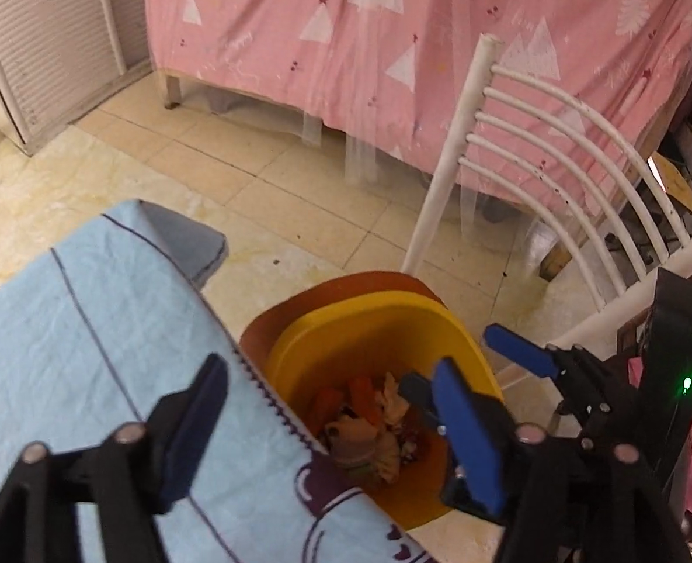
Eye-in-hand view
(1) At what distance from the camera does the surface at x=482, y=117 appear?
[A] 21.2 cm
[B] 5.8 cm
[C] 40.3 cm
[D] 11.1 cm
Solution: [C] 40.3 cm
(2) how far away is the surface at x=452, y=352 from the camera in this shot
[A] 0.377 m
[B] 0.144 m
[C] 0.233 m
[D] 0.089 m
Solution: [A] 0.377 m
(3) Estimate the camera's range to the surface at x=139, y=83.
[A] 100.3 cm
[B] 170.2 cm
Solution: [B] 170.2 cm
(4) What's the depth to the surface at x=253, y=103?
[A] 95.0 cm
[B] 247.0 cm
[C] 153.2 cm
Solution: [C] 153.2 cm
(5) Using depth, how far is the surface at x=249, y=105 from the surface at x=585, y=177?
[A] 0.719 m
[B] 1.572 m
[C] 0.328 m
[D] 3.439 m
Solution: [B] 1.572 m
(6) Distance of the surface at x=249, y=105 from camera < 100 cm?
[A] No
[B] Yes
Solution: [A] No
